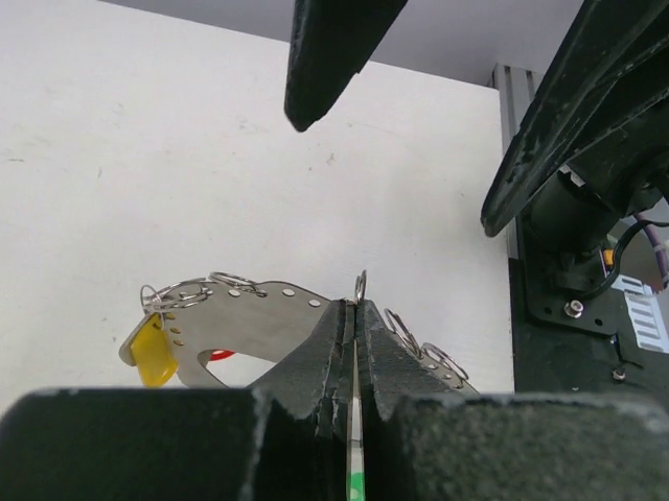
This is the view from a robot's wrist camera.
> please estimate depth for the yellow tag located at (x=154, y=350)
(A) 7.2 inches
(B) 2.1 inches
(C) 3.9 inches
A
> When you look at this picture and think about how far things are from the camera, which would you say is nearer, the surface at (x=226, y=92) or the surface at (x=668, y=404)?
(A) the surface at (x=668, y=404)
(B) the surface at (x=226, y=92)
A
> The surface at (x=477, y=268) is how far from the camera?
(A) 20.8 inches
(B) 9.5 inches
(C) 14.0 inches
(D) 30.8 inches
C
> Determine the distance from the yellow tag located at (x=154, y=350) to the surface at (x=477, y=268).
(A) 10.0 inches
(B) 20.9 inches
A
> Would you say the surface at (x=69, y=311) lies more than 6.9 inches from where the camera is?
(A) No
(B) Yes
B
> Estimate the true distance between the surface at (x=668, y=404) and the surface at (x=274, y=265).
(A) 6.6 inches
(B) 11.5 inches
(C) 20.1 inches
B
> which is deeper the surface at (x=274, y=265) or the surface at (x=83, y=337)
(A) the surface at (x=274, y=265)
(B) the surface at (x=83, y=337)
A
